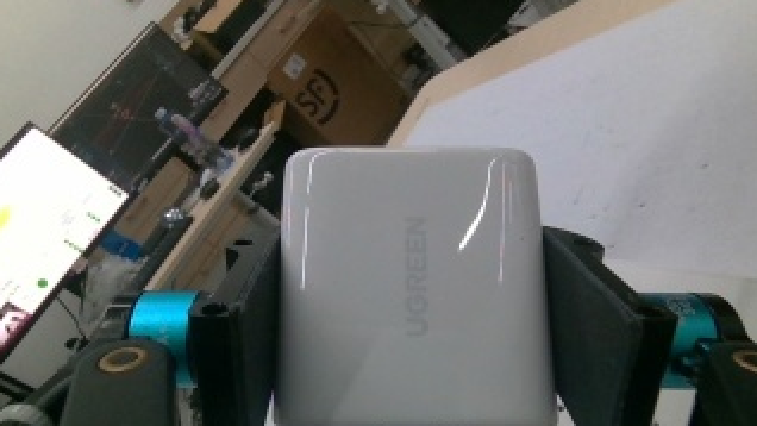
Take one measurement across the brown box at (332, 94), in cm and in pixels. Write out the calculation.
True span ≈ 58.9 cm
Opposite edges: (289, 132), (373, 58)
Span in pixels = √((373 - 289)² + (132 - 58)²) = 112 px
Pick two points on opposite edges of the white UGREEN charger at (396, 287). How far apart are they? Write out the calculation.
True span ≈ 4.2 cm
Opposite edges: (282, 287), (543, 287)
Span in pixels = 543 - 282 = 261 px
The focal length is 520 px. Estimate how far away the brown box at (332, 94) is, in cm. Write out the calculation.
Depth = focal length · true span / span in pixels = 520 · 58.9 / 112 = 273.5 cm
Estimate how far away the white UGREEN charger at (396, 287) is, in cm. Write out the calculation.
Depth = focal length · true span / span in pixels = 520 · 4.2 / 261 = 8.4 cm
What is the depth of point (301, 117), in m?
2.51
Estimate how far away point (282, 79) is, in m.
2.45
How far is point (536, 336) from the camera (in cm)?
8.3
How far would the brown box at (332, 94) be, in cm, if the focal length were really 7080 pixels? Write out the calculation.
Depth = focal length · true span / span in pixels = 7080 · 58.9 / 112 = 3723.3 cm
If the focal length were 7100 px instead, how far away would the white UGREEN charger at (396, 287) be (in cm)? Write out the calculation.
Depth = focal length · true span / span in pixels = 7100 · 4.2 / 261 = 114.3 cm
